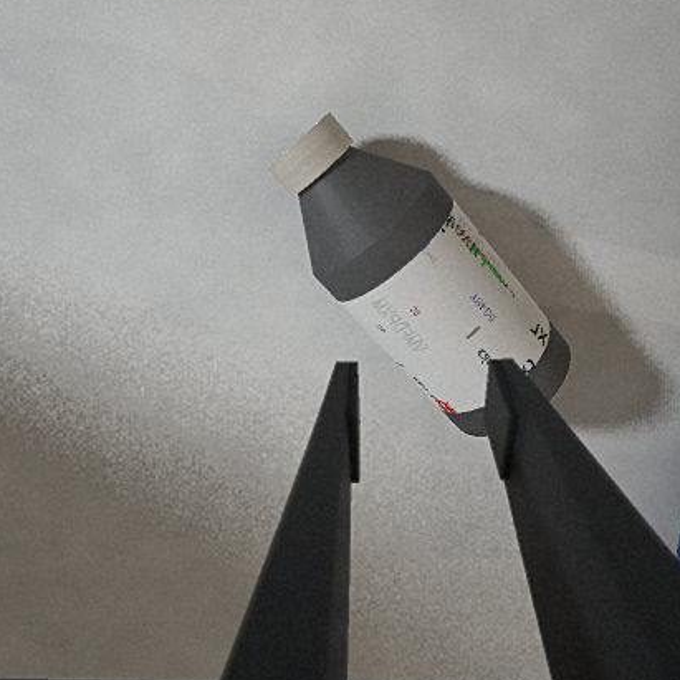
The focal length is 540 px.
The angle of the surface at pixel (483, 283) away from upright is 42 deg.
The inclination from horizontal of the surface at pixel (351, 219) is 32 deg.
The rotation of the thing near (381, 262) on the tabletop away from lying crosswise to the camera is 48 deg.
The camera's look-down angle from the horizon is 59 deg.
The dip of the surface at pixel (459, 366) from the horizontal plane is 6 deg.
